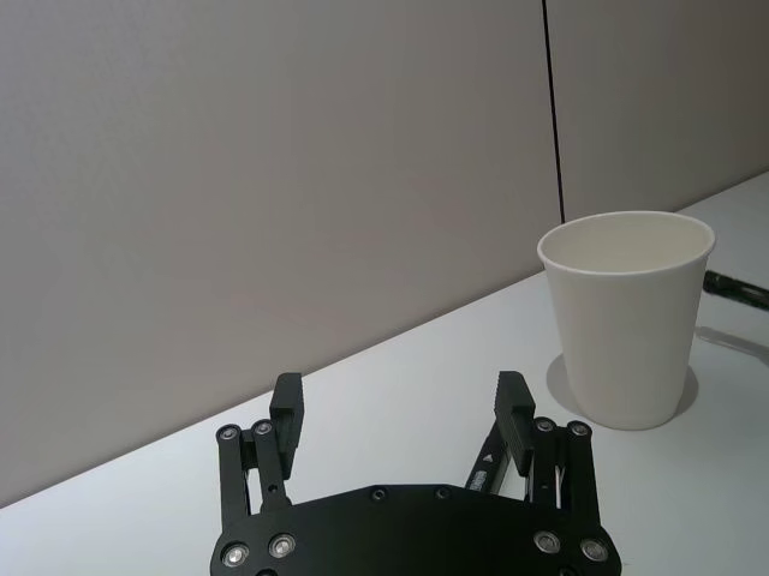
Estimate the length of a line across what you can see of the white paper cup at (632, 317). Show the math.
Real size ≈ 7.8 cm
Edges: (553, 301), (693, 331)
Apparent size = √((693 − 553)² + (331 − 301)²) = 143 px
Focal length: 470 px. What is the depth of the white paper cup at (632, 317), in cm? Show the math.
Distance = focal length × real size ÷ apparent size = 470 × 7.8 ÷ 143 = 25.6 cm
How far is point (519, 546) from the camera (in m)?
0.103
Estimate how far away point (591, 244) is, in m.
0.302
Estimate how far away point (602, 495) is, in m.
0.252
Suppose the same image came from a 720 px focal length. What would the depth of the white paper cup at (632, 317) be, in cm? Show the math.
Distance = focal length × real size ÷ apparent size = 720 × 7.8 ÷ 143 = 39.3 cm
